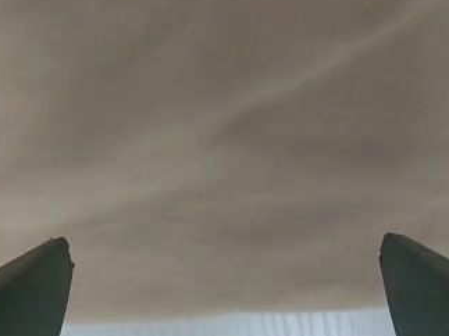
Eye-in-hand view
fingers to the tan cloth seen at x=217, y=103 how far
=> Something like 0.05 m.
